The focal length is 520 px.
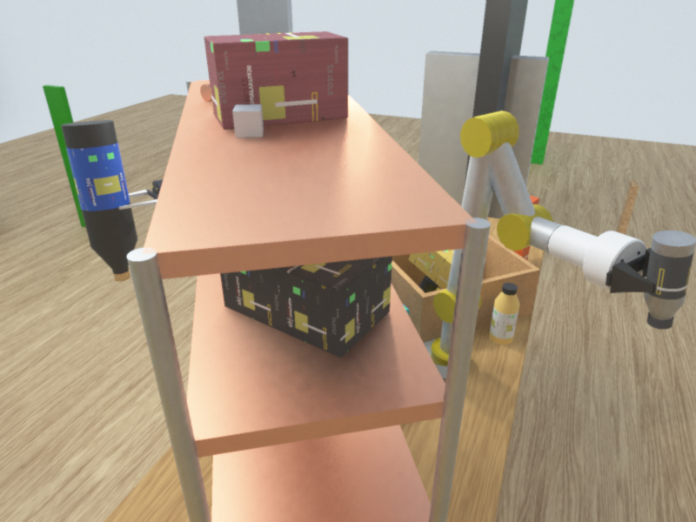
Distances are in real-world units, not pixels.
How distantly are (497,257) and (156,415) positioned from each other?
4.406ft

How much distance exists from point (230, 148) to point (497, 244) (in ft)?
3.161

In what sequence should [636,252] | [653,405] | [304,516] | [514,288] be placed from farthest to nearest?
1. [653,405]
2. [514,288]
3. [636,252]
4. [304,516]

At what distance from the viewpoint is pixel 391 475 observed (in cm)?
48.4

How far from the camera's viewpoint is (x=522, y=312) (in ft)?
3.969

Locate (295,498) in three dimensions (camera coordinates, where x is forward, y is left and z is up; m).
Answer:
(0.462, 0.047, -0.212)

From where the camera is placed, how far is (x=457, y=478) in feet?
2.718

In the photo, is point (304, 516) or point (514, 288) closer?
point (304, 516)

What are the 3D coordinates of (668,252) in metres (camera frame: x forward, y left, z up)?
(0.634, -0.392, 0.010)

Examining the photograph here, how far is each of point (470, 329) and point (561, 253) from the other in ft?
1.685

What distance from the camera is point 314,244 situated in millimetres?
290

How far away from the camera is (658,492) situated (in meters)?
1.600

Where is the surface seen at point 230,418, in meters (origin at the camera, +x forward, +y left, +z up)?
(0.359, 0.081, -0.109)

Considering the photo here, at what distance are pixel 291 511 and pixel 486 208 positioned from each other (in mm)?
596

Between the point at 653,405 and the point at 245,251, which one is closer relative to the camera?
the point at 245,251

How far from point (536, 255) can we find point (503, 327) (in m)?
0.455

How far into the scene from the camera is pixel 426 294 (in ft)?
3.530

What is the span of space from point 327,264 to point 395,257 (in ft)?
2.714

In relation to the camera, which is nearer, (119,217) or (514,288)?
(119,217)

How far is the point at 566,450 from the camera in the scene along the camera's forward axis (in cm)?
174.2

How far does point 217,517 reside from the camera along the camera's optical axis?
44.7 cm

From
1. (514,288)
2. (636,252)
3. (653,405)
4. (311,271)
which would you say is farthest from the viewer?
(653,405)

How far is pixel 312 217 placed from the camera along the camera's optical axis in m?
0.312
